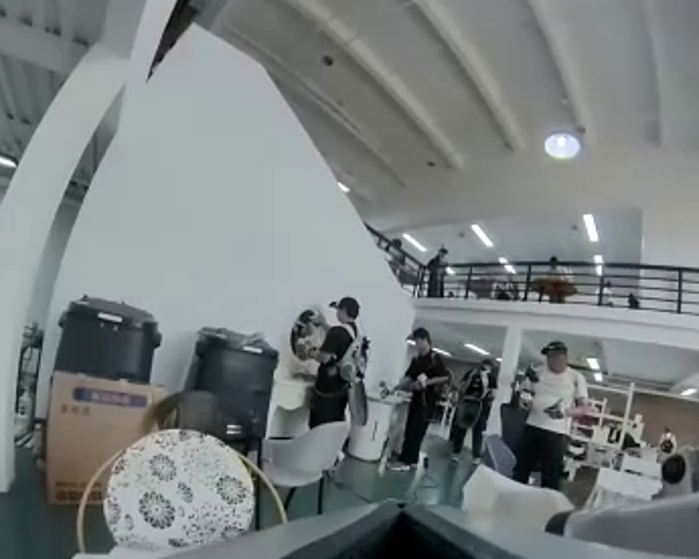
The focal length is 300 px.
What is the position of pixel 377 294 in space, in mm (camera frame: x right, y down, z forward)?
(348, 182, 3812)

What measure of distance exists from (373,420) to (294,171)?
2693 mm

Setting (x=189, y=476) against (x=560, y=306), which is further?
(x=560, y=306)

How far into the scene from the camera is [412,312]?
4297mm

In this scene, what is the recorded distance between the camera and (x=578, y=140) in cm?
368.5

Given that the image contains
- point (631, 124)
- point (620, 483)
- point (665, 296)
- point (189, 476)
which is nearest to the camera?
point (189, 476)

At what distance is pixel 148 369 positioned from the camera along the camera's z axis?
1657 millimetres

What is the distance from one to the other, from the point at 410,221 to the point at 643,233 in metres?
5.036

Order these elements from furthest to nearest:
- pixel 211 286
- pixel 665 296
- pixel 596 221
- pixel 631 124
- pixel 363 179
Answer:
pixel 363 179, pixel 596 221, pixel 631 124, pixel 665 296, pixel 211 286

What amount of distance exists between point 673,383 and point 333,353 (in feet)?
27.954

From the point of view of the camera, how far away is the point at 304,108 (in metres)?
6.465

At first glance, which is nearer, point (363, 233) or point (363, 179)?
point (363, 233)

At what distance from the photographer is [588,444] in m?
3.148

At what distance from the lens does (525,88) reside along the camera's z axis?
468.2cm

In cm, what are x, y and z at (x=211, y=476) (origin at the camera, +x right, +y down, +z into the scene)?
(-40.3, 52.1, 70.7)

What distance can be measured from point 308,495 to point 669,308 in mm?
5660

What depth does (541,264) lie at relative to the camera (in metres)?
5.088

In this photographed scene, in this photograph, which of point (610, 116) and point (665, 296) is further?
point (610, 116)

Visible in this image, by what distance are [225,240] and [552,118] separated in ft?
19.460

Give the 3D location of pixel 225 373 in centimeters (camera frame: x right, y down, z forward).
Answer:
(-79.0, 56.0, 181.9)

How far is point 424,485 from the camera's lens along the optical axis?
242.1 centimetres

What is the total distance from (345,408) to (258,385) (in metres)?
0.941

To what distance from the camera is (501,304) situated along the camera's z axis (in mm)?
5029
